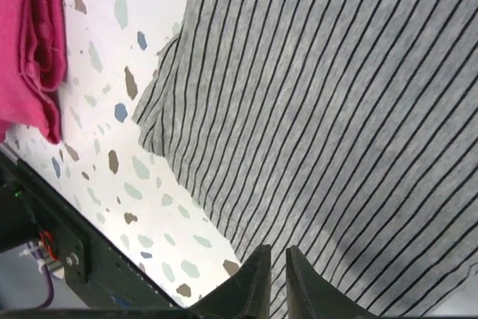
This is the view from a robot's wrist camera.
With a tolerance of 3 cm, is the gripper pointed at the striped cloth located at (x=371, y=130)? Answer yes or no. -> no
Exercise: find the lateral displacement from the fingertips to the pink cloth located at (x=27, y=32). (Unit: centimeters) -> 16.8 cm to the left
How far in the gripper's pointing direction does the pink cloth located at (x=27, y=32) lie beyond the fingertips in centimeters? -> around 15.7 cm
